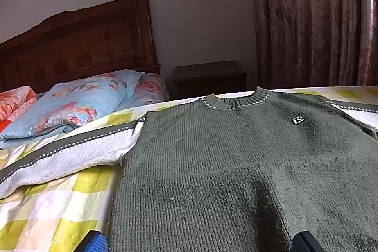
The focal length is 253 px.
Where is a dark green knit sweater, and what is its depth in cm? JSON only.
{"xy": [237, 199], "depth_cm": 27.6}
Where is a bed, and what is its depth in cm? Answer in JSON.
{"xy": [12, 236], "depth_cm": 26.3}
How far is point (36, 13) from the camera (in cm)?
141.9
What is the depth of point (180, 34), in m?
1.676
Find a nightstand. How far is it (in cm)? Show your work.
Position in the image: (210, 78)
Edge pixels: (170, 83), (246, 74)
Apparent size = √((246 - 170)² + (83 - 74)²) = 77 px
Actual size ≈ 49.1 cm
Distance = focal length × actual size / apparent size = 253 × 49.1 / 77 = 161.3 cm
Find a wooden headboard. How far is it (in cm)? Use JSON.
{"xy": [73, 47], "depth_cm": 156.4}
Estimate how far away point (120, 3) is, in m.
1.461
